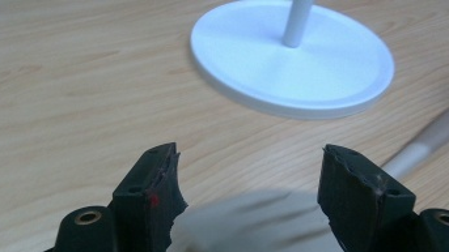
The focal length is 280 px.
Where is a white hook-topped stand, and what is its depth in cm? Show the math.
Pixel: (289, 58)
Opposite edges: (195, 59), (392, 59)
Size in pixels = 392 − 195 = 197 px
Actual size ≈ 19.9 cm
Distance from the camera = focal length × actual size / size in pixels = 280 × 19.9 / 197 = 28.3 cm
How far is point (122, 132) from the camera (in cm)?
21.6
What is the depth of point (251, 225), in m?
0.176
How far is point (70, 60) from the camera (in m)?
0.269
